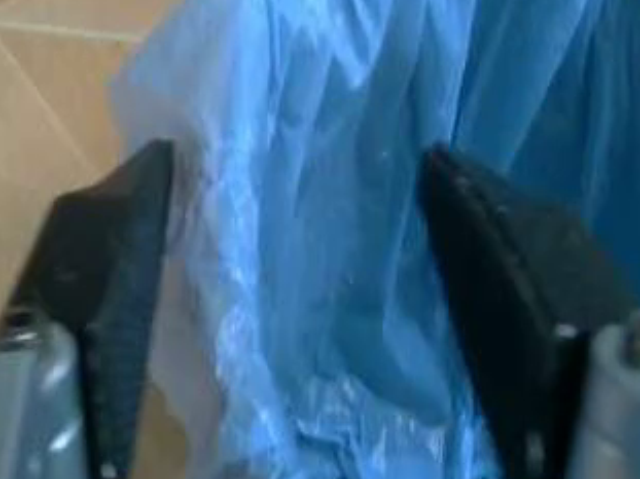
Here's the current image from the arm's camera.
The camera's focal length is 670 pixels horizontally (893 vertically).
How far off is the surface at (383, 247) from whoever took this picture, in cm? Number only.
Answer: 28.0
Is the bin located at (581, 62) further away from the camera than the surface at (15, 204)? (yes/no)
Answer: no
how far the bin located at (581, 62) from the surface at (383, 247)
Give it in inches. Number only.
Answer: 3.6
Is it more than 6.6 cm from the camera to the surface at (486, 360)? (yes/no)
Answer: yes
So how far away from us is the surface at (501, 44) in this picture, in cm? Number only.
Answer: 22.8
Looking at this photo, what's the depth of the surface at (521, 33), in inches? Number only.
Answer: 8.8
